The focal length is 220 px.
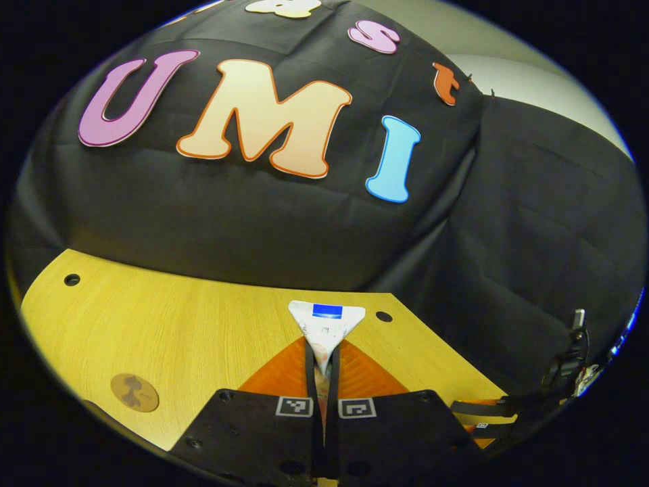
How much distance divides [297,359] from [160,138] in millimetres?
497

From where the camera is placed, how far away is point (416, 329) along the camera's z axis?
22.21 inches

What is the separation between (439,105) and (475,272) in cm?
69.4

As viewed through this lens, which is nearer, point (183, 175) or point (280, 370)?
point (280, 370)

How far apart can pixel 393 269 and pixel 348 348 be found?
676 millimetres

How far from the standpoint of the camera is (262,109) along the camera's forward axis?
14.32 inches

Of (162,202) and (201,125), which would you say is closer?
(201,125)

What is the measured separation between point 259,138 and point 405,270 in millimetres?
680

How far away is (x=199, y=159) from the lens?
36.6 cm

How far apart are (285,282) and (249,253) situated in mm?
149

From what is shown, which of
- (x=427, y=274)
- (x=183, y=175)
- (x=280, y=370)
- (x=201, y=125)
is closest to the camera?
(x=280, y=370)

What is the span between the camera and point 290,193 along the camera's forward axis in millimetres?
486

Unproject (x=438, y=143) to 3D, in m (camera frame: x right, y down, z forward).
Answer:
(0.377, -0.380, 0.578)

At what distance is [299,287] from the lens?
0.630 meters

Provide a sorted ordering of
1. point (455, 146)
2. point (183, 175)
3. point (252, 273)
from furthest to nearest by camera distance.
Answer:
point (455, 146)
point (252, 273)
point (183, 175)

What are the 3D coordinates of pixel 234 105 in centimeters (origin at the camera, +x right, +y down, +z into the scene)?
(-18.6, -32.7, 33.4)

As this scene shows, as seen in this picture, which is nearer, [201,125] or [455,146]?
[201,125]

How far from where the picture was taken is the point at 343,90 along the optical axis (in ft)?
1.326

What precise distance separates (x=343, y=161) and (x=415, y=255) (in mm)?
478

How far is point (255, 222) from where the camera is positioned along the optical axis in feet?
1.598

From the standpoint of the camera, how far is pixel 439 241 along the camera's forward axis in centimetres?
78.0

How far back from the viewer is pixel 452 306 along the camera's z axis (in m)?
0.705

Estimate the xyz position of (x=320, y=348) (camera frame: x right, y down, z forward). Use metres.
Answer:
(-0.002, 0.070, 0.114)
